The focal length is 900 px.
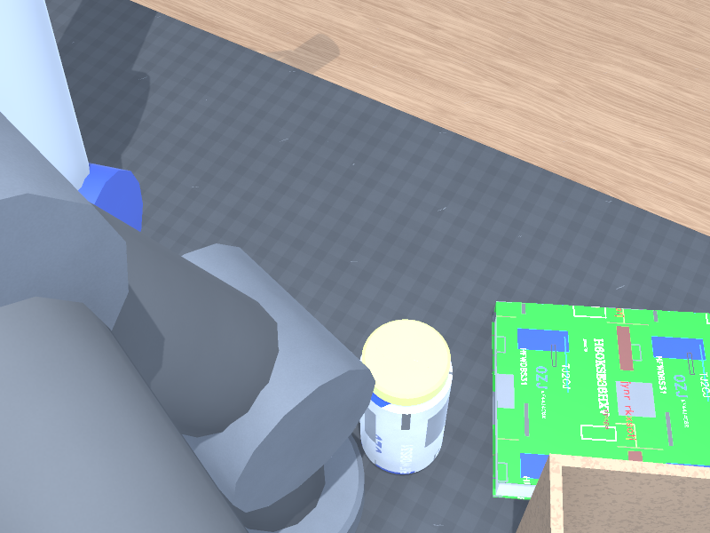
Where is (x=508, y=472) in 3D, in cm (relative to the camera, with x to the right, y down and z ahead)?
(10.9, 14.6, 64.3)

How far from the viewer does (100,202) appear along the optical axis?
530 mm

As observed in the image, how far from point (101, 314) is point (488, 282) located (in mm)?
526

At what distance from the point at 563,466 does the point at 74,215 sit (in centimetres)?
34.6

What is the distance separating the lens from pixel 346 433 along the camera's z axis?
0.522 metres

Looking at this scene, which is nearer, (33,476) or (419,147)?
(33,476)

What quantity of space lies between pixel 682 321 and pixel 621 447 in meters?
0.123

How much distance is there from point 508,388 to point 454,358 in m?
0.064

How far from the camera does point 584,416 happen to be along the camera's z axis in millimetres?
665

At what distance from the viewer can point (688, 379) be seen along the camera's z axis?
2.230 feet

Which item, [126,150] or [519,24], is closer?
[126,150]

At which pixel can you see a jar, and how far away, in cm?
(406,395), 56.7 cm

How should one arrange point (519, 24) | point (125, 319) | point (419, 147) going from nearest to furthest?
point (125, 319), point (419, 147), point (519, 24)

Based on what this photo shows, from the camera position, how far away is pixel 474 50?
1996 mm

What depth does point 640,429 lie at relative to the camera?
65.9cm

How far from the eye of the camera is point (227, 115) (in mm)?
881

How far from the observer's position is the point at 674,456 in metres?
0.647

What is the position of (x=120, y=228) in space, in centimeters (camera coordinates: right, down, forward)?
(-8.9, -1.4, 34.2)
